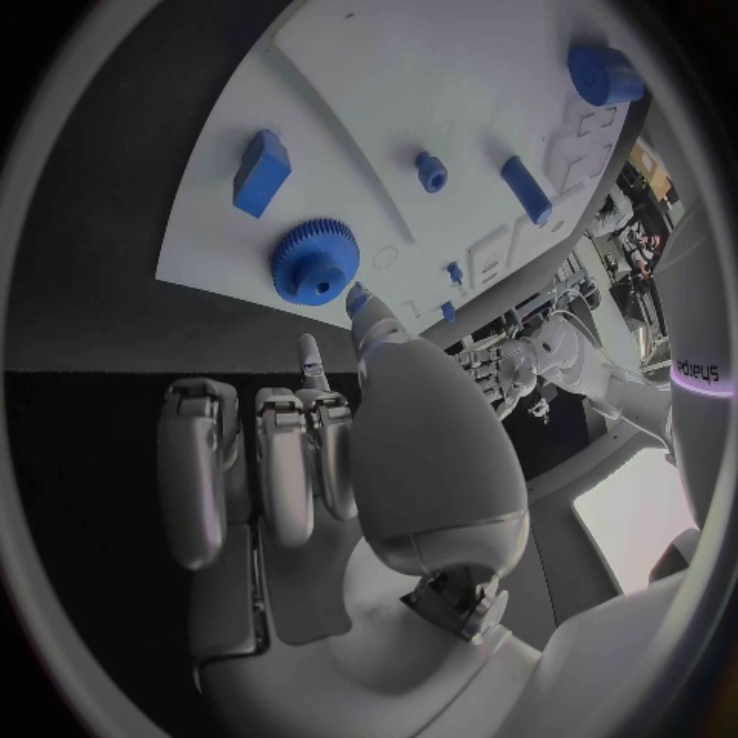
Is the point at (240, 285) farther from the camera than the point at (534, 266), or is it the other way around? Reply in plain English. That's the point at (534, 266).
Let me check the distance from the point at (240, 285) to the point at (266, 280). Reply in plain English. 1.9 centimetres or so.
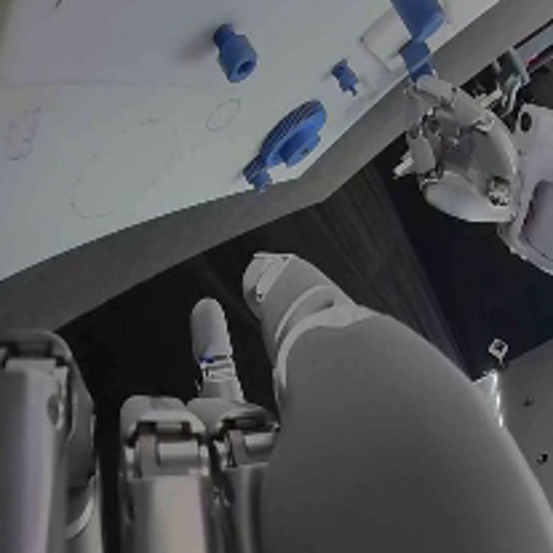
Is the point at (271, 121) farther from the camera than the point at (295, 38), or is it the other way around? Reply in plain English. That's the point at (271, 121).
Let me check the distance from the point at (166, 100) to the point at (295, 38). Reply in plain English. 6.5 centimetres or so.
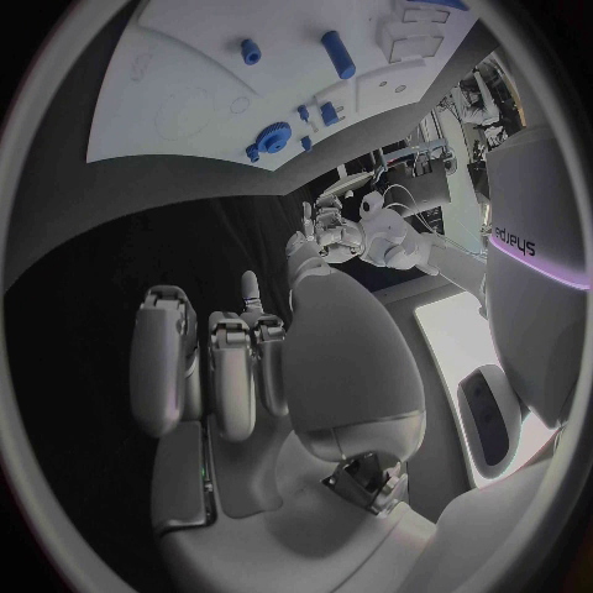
Is the point at (287, 185) farther from the camera than the point at (309, 138), or is it the other way around? Reply in plain English. That's the point at (287, 185).
Let me check the distance from the point at (381, 168) to the point at (313, 132). Reply in plain English. 138.6 centimetres or so.
